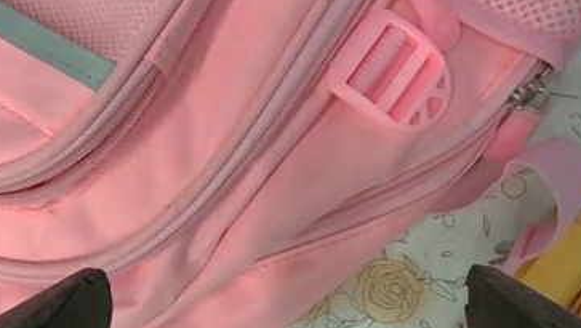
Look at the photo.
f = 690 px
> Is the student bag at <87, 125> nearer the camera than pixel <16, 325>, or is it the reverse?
Pixel <16, 325> sits closer.
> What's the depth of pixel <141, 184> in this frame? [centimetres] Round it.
Somewhere near 22 centimetres.
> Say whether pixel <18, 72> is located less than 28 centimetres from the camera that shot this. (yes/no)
yes
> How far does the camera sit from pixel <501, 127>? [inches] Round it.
Around 10 inches.
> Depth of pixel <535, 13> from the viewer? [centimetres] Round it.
Roughly 23 centimetres from the viewpoint.
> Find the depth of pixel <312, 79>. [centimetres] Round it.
About 22 centimetres.
